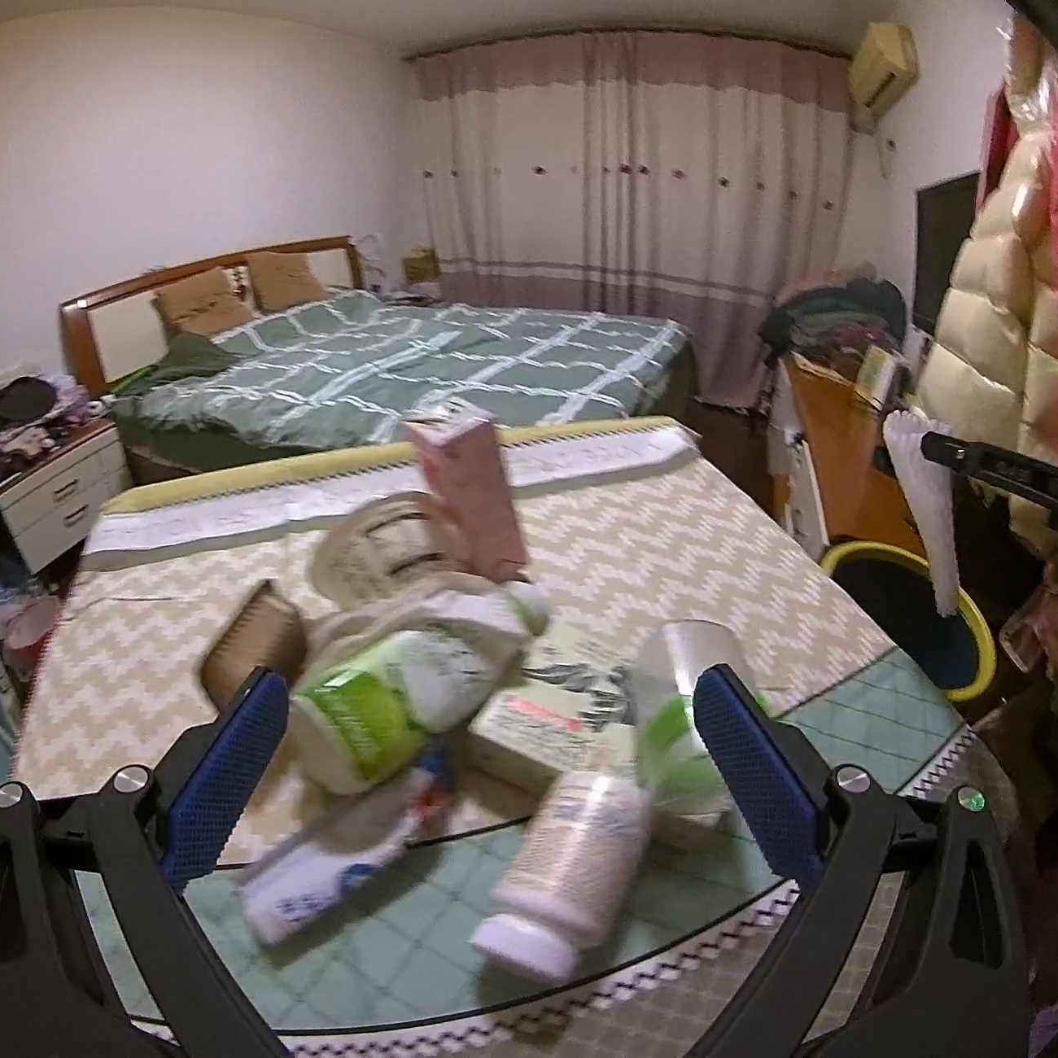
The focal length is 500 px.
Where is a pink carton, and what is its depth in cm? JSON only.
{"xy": [459, 456], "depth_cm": 27.5}
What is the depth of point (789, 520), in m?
1.110
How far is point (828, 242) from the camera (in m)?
2.081
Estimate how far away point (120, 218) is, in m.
1.492
